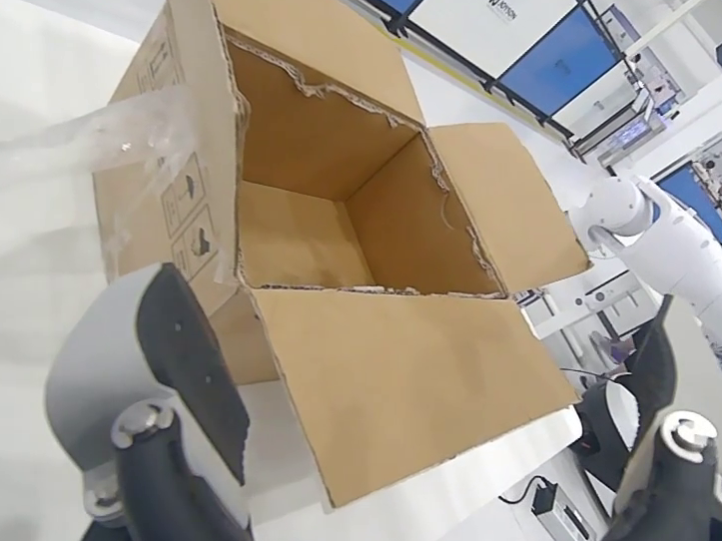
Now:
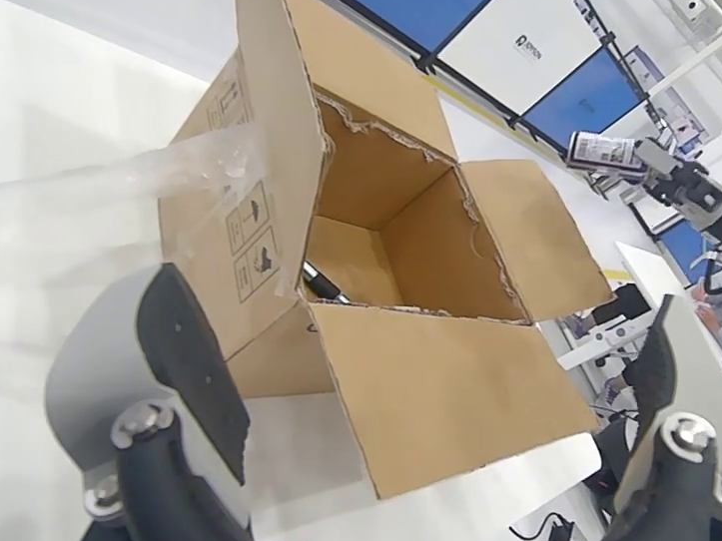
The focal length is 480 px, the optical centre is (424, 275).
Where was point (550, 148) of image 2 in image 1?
[527, 111]
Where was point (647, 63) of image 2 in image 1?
[623, 22]
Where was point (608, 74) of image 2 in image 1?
[584, 34]
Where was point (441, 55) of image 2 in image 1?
[413, 16]
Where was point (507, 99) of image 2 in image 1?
[482, 61]
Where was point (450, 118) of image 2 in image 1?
[417, 80]
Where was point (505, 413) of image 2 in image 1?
[477, 395]
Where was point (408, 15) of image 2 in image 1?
out of view
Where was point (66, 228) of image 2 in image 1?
out of view
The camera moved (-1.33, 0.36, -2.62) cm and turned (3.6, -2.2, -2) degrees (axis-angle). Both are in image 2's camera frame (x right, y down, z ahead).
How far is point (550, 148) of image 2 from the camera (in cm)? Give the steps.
In image 1: (527, 111)
Lens distortion: small
With the camera's turn undone = (527, 111) rotated by (-3.6, 2.2, 2) degrees = (549, 147)
Disparity in x = 549 - 550 = -1 px, too small to triangulate
Depth ≈ 490.7 cm
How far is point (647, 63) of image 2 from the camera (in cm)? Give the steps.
In image 1: (623, 22)
Lens distortion: small
With the camera's turn undone = (623, 22) rotated by (-3.6, 2.2, 2) degrees = (647, 63)
Disparity in x = 647 - 647 = 0 px, too small to triangulate
Depth ≈ 583.0 cm
